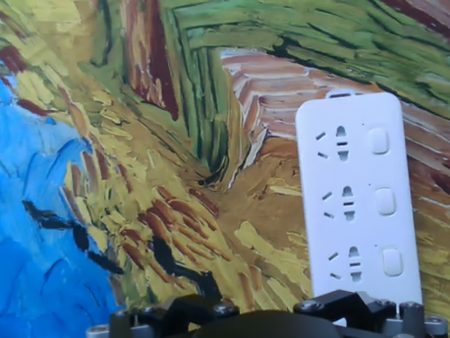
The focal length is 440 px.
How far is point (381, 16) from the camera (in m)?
0.331
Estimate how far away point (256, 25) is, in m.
0.332
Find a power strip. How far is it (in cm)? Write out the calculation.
Pixel: (360, 197)
Edges: (303, 208), (411, 196)
Apparent size = √((411 − 303)² + (208 − 196)²) = 109 px
Physical size ≈ 7.4 cm
Depth = focal length × physical size ÷ apparent size = 440 × 7.4 ÷ 109 = 29.9 cm
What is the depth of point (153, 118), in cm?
33.4
